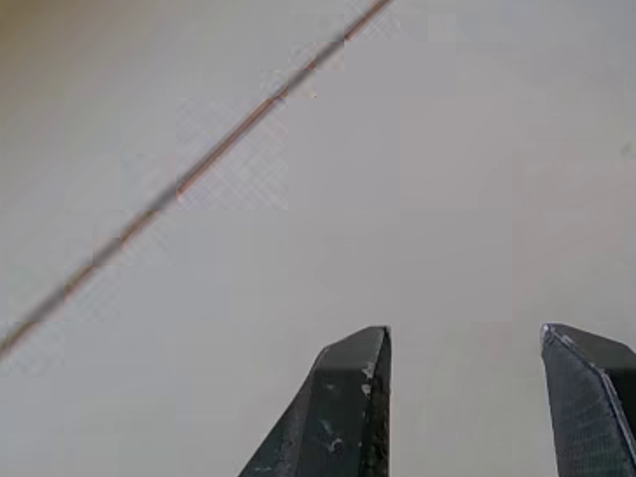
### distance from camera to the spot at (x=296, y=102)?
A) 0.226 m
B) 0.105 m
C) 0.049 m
A)

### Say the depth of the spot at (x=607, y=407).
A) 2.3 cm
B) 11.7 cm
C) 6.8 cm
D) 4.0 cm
C)

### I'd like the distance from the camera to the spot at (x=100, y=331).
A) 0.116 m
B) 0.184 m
B)

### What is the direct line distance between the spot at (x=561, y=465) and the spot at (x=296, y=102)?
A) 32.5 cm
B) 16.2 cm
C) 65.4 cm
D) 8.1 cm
B)

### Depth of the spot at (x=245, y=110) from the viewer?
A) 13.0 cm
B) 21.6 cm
B)

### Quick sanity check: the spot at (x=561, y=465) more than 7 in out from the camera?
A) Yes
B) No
B)

